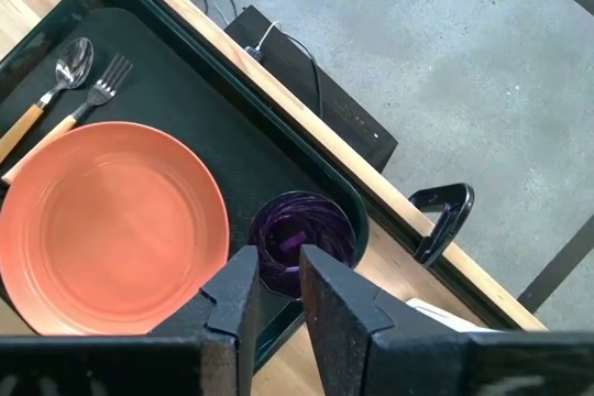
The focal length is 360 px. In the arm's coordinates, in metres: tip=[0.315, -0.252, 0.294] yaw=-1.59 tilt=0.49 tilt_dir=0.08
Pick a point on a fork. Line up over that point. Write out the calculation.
Fork: at (103, 89)
Spot straight below the gripper: (272, 247)
Offset right in the image ~ -0.199 m
Offset up in the image ~ 0.184 m
Image right, in the arm's axes = (cos(yaw), sin(yaw)) = (cos(-1.59), sin(-1.59)) = (-0.019, -1.000)
Image up, in the arm's axes = (-sin(yaw), cos(yaw)) = (1.000, -0.019)
Move = offset right * image right + offset up * image up = -0.199 * (-0.019, -1.000) + 0.184 * (1.000, -0.019) = (0.188, 0.196) m
Target = tip + move = (0.315, -0.252) + (0.188, 0.196) = (0.503, -0.056) m
Length of the move = sqrt(0.188**2 + 0.196**2) = 0.272 m
Lined up before the move (within 0.02 m)? 0.272 >= 0.02, so no
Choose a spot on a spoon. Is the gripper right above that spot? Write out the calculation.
Spoon: at (74, 62)
Spot straight below the gripper: (272, 247)
Offset right in the image ~ -0.231 m
Offset up in the image ~ 0.214 m
Image right, in the arm's axes = (cos(yaw), sin(yaw)) = (cos(-1.59), sin(-1.59)) = (-0.019, -1.000)
Image up, in the arm's axes = (-sin(yaw), cos(yaw)) = (1.000, -0.019)
Move = offset right * image right + offset up * image up = -0.231 * (-0.019, -1.000) + 0.214 * (1.000, -0.019) = (0.218, 0.227) m
Target = tip + move = (0.315, -0.252) + (0.218, 0.227) = (0.533, -0.025) m
Length of the move = sqrt(0.218**2 + 0.227**2) = 0.315 m
Lined up (within 0.02 m)? 0.315 >= 0.02, so no
